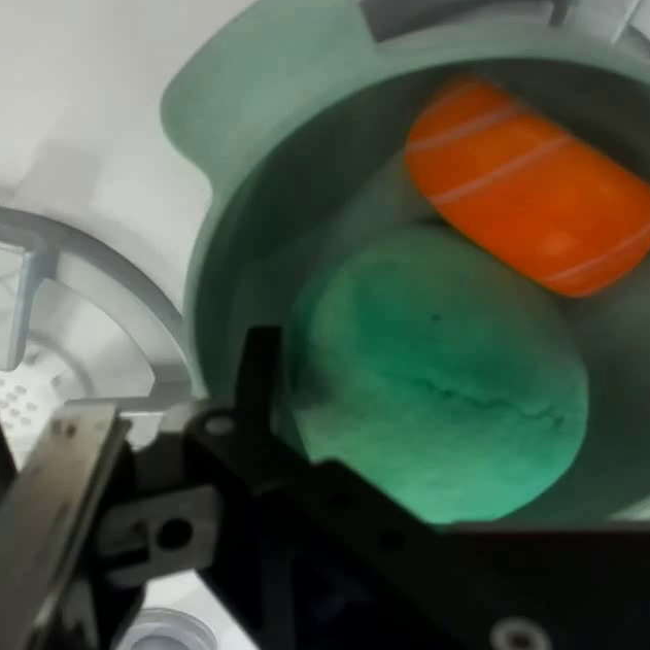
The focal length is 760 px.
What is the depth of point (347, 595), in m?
0.085
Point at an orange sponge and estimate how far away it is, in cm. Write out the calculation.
Location: (524, 187)
Opposite edges: (416, 119), (638, 263)
Span in pixels = sqrt((638 - 416)^2 + (263 - 119)^2) = 265 px
Physical span: about 5.3 cm
Distance = focal length * physical span / span in pixels = 760 * 5.3 / 265 = 15.2 cm
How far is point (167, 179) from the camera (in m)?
0.217
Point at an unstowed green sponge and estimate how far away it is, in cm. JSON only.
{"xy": [438, 373], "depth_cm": 13.9}
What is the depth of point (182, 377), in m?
0.240
